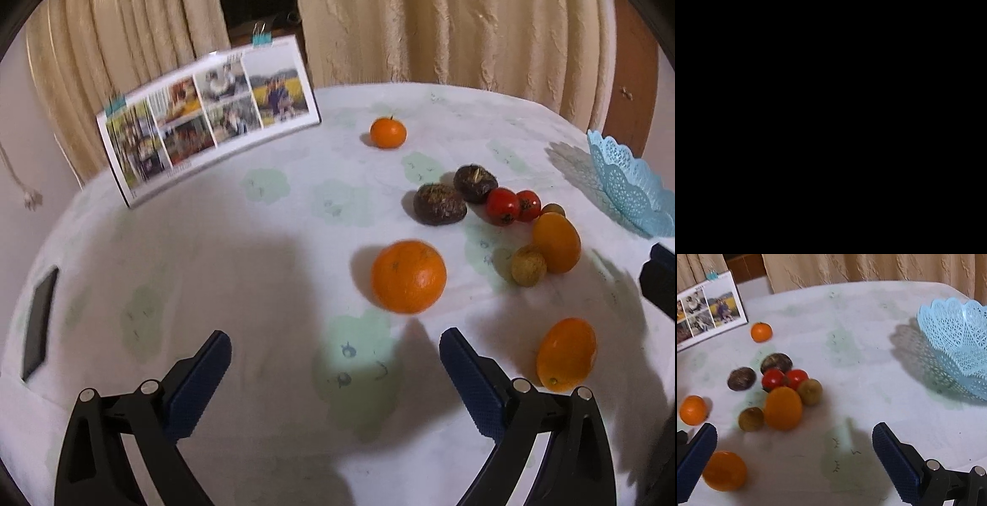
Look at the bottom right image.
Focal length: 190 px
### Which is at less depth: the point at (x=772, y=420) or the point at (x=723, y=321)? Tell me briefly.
It looks like the point at (x=772, y=420) is nearer.

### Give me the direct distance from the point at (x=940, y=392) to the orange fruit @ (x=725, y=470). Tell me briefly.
Looks like 22.7 centimetres.

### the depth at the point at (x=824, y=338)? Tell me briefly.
The camera is 31.0 centimetres from the point at (x=824, y=338).

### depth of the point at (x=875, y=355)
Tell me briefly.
It's about 25.9 centimetres away.

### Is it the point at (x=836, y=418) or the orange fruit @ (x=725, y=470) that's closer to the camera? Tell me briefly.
The orange fruit @ (x=725, y=470), by the look of it.

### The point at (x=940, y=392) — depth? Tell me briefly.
It's 19.5 centimetres away.

